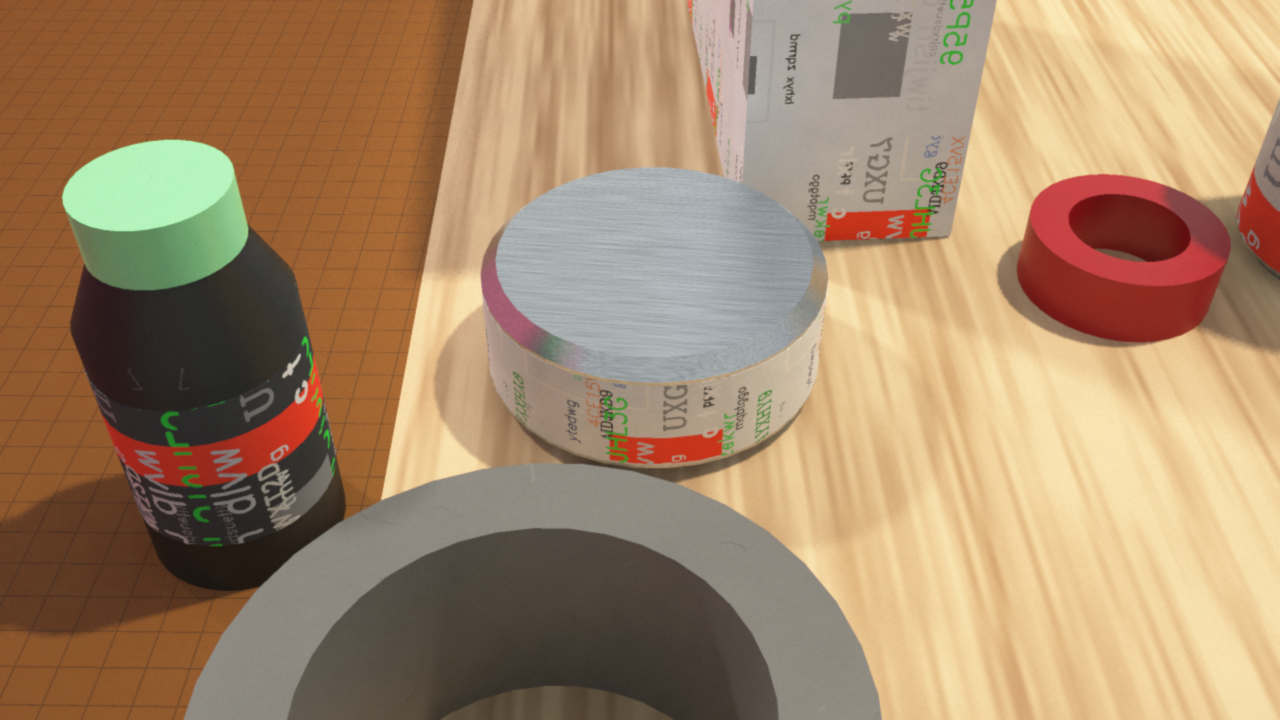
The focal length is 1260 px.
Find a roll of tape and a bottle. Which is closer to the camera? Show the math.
Roll of tape: pixel (1116, 284), depth ≈ 32.5 cm
Bottle: pixel (200, 365), depth ≈ 23.3 cm
Comparison: 23.3 < 32.5
Closer: bottle
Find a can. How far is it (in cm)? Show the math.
Location: (654, 316)
Edge pixels: (484, 317), (823, 317)
Size in the image = 823 − 484 = 339 px
Physical size ≈ 7.9 cm
Depth = focal length × physical size ÷ size in the image = 1260 × 7.9 ÷ 339 = 29.4 cm
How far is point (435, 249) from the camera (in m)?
0.367
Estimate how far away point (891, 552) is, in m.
0.281
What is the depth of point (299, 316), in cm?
25.2
